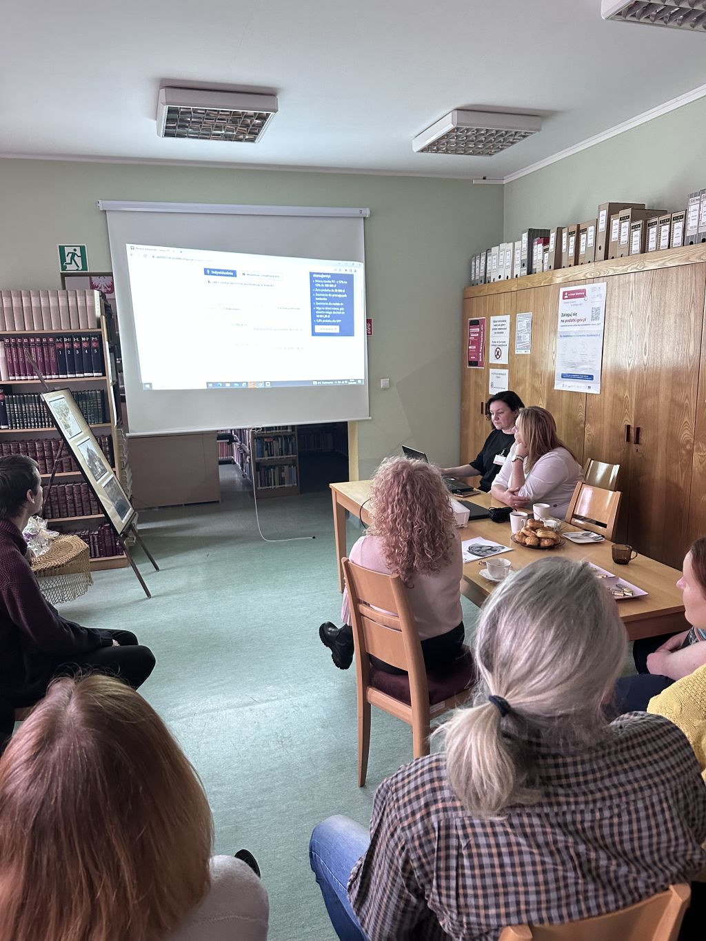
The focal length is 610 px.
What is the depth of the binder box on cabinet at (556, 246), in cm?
417.2
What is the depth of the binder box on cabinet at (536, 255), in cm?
447.7
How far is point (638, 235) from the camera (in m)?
3.473
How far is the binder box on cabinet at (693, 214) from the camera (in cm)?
310.9
